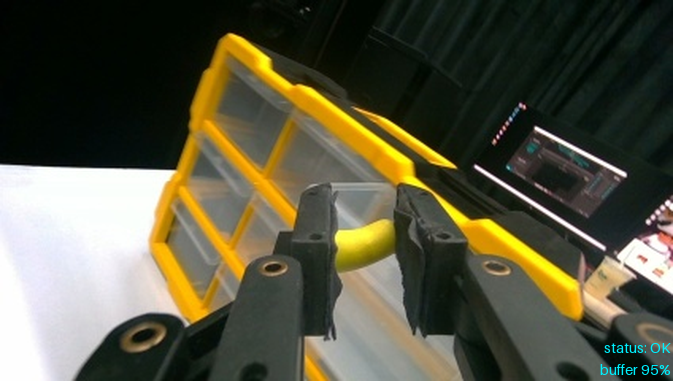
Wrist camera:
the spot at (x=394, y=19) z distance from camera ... 224 centimetres
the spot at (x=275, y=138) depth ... 34 centimetres
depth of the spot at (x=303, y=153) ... 31 centimetres
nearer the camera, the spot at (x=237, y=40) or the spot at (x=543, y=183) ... the spot at (x=237, y=40)
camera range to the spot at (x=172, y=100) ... 124 centimetres
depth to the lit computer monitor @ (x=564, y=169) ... 136 centimetres
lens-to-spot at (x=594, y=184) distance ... 130 centimetres
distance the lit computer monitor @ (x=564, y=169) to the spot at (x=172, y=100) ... 152 centimetres
